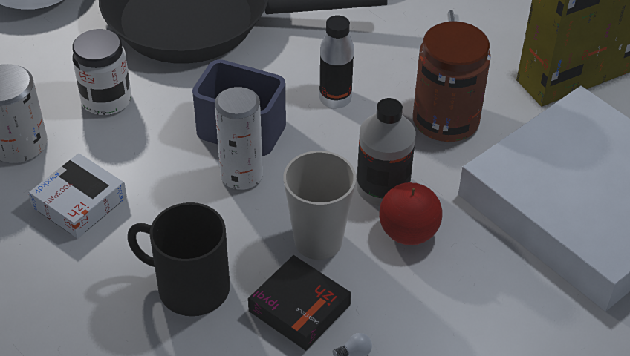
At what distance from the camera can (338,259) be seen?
1335 mm

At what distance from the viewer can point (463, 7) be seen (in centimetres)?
164.8

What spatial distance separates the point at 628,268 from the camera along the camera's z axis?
1265mm

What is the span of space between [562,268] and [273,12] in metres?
0.557

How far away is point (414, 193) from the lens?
51.74 inches

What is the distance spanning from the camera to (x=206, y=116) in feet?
4.682

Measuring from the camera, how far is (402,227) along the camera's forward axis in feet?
4.288

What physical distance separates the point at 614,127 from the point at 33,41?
0.804 meters

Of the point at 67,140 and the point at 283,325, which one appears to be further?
the point at 67,140

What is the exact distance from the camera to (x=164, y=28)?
1605 millimetres

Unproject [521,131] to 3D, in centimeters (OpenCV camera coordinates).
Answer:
(25.7, -5.8, 140.7)

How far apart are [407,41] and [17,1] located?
1.804 feet

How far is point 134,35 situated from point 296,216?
46.1cm

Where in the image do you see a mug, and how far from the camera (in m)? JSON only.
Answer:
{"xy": [187, 240], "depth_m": 1.303}

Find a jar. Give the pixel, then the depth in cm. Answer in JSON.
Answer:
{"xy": [451, 81], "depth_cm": 137.9}

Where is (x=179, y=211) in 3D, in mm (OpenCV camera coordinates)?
(-152, 37, 1261)

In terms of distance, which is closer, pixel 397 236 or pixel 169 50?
pixel 397 236

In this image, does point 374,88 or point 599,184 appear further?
point 374,88

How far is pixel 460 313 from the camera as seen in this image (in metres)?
1.286
